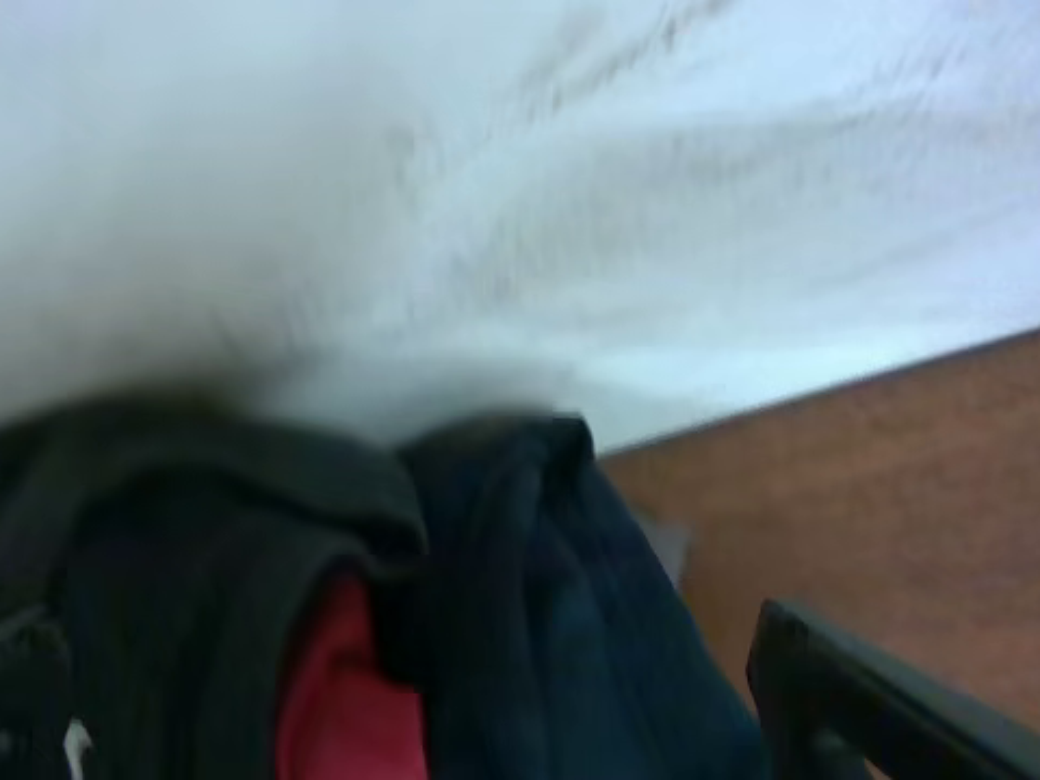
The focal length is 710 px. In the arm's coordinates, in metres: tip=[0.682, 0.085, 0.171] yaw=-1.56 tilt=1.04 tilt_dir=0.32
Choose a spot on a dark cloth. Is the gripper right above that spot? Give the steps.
Dark cloth: at (540, 638)
Going straight down, the gripper lands at: (591, 703)
Offset right in the image ≈ -0.009 m
Offset up in the image ≈ 0.015 m
Image right, in the arm's axes = (cos(yaw), sin(yaw)) = (cos(-1.56), sin(-1.56)) = (0.011, -1.000)
Image up, in the arm's axes = (-sin(yaw), cos(yaw)) = (1.000, 0.011)
Move = offset right × image right + offset up × image up = -0.009 × (0.011, -1.000) + 0.015 × (1.000, 0.011) = (0.015, 0.009) m
Target = tip + move = (0.682, 0.085) + (0.015, 0.009) = (0.697, 0.094) m
Length of the move = √(0.015² + 0.009²) = 0.017 m
Lined up (within 0.02 m)? 0.017 < 0.02, so yes
